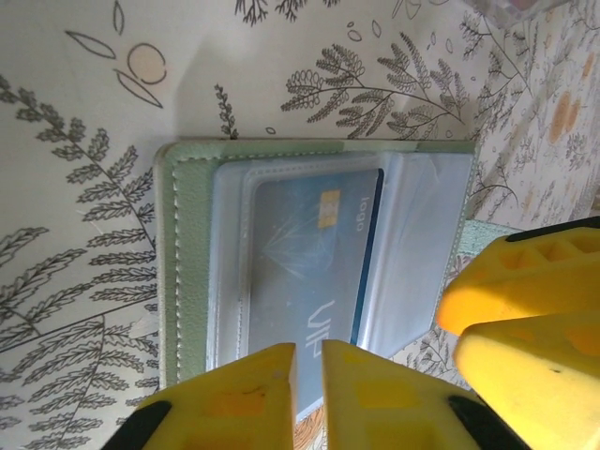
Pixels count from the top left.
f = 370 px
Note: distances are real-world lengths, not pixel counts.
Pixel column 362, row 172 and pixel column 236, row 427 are 7.9 centimetres apart.
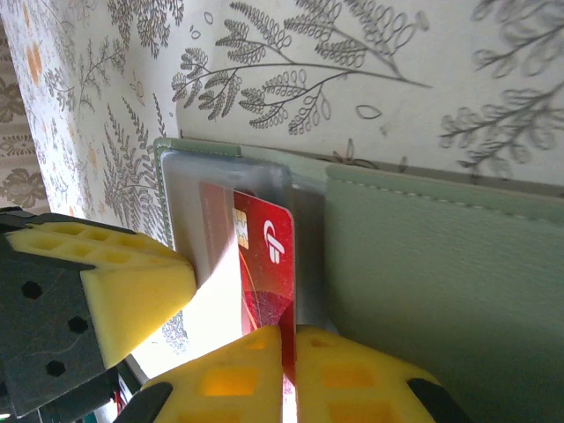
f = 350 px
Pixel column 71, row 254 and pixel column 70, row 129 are 23.7 centimetres apart.
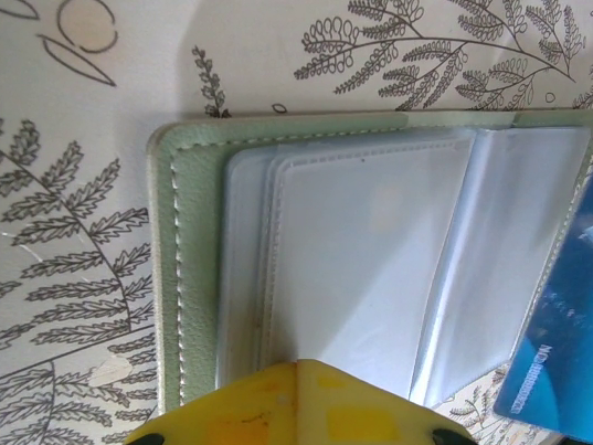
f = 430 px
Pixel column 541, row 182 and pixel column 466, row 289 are 4.1 centimetres apart.
